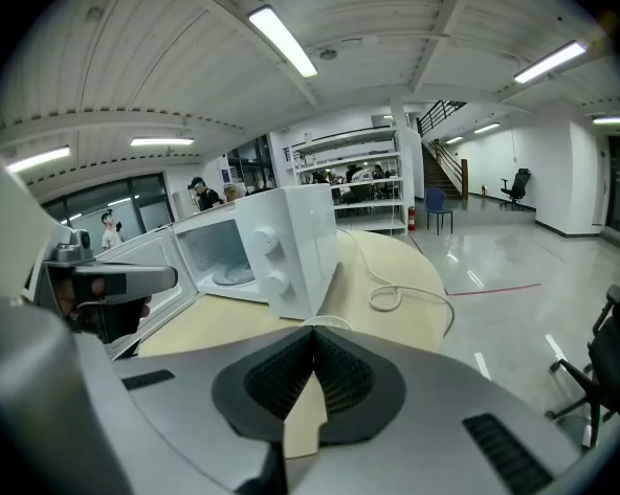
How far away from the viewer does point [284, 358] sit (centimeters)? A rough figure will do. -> It's about 8 cm away.
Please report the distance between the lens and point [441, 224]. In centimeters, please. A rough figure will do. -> The camera is 266 cm from point [441, 224].
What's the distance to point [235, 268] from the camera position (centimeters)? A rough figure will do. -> I'd estimate 53 cm.
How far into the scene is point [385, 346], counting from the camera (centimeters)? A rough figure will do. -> 7 cm.
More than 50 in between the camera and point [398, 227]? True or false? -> true
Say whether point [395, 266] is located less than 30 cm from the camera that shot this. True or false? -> false
